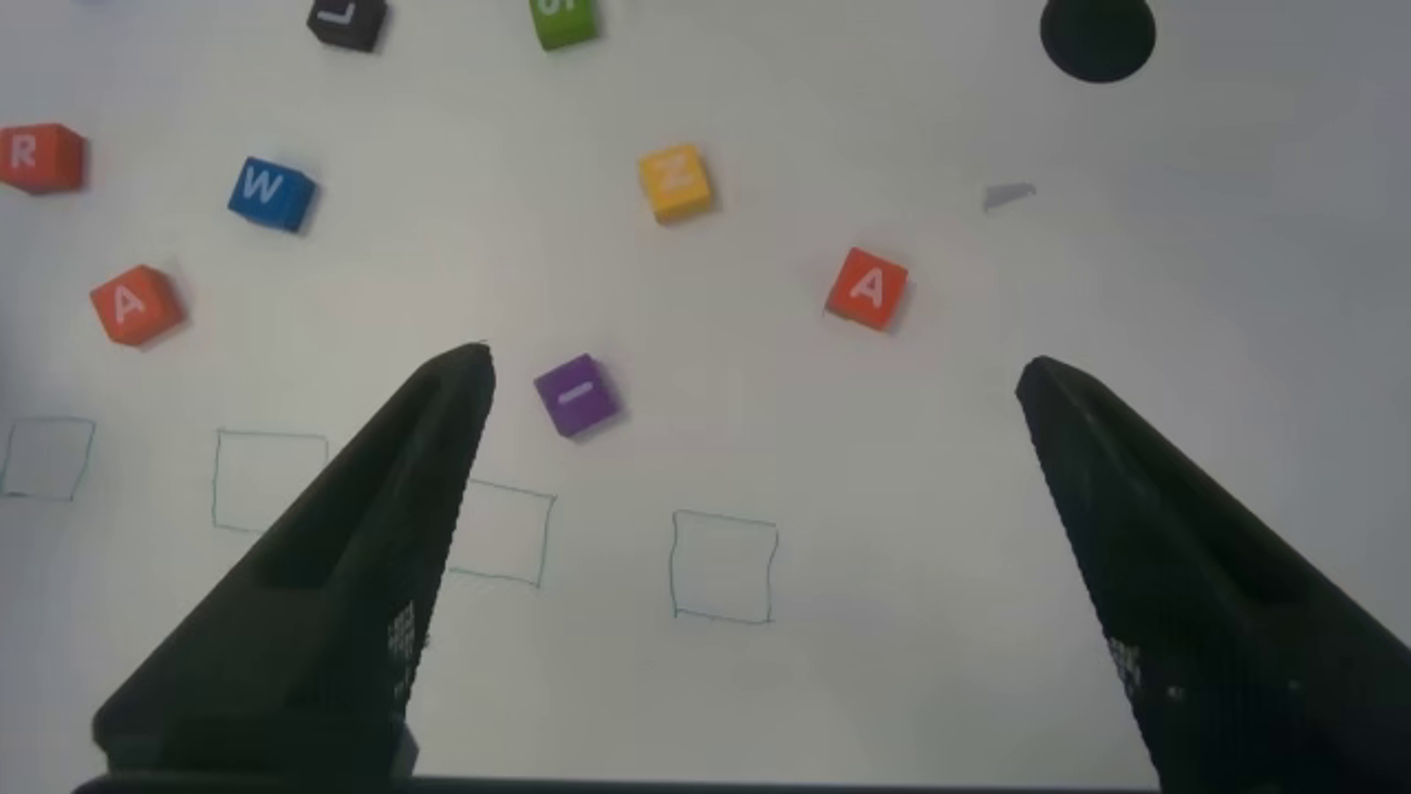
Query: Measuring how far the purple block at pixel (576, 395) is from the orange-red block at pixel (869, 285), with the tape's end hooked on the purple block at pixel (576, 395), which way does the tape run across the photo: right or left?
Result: Right.
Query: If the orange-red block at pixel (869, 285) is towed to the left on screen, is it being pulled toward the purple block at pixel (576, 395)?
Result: Yes.
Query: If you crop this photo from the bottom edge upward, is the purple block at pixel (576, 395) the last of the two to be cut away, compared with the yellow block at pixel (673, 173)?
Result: No.
